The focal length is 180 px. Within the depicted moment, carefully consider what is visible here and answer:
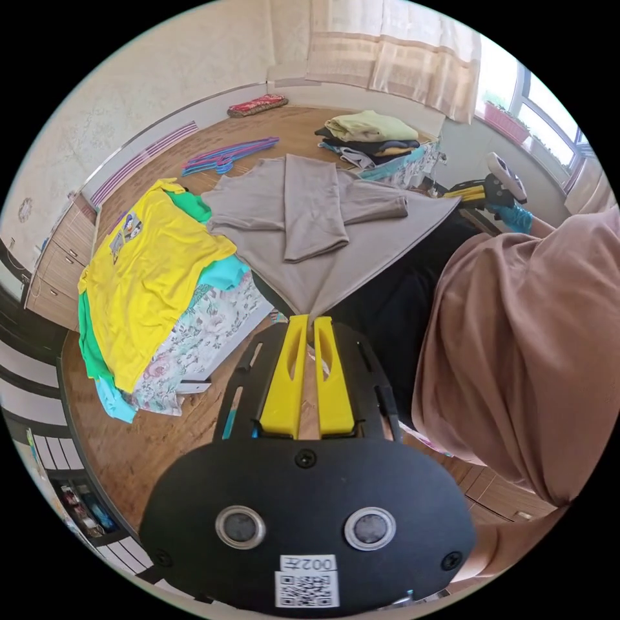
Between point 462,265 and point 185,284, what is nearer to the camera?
point 462,265

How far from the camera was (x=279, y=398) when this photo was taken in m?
0.07

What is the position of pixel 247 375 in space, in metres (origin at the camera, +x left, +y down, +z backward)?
(0.031, 0.027, -0.079)

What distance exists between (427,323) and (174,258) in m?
0.57

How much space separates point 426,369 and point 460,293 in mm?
112

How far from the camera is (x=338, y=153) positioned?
1.933 feet

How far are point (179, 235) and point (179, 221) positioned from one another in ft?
0.19

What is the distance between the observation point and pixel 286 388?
0.07 meters

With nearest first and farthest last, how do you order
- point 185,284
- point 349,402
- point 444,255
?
point 349,402 < point 444,255 < point 185,284

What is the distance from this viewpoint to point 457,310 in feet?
0.62

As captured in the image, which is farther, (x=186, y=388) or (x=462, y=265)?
(x=186, y=388)

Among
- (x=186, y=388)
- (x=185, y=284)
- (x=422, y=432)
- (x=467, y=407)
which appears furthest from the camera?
(x=186, y=388)

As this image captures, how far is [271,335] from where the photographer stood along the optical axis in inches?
4.04

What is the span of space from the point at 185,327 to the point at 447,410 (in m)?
0.58

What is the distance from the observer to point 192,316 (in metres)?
0.42

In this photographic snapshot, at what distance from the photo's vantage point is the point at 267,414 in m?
0.06

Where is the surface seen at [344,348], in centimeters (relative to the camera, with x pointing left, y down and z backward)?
(-1.6, 1.7, -9.4)

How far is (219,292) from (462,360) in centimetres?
52.2

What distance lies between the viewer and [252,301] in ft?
2.05

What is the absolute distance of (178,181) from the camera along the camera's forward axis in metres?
0.61

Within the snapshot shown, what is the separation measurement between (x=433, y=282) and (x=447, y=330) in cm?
10.4

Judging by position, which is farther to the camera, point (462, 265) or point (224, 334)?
point (224, 334)

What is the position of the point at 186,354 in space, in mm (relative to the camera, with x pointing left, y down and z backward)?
(405, 121, -496)
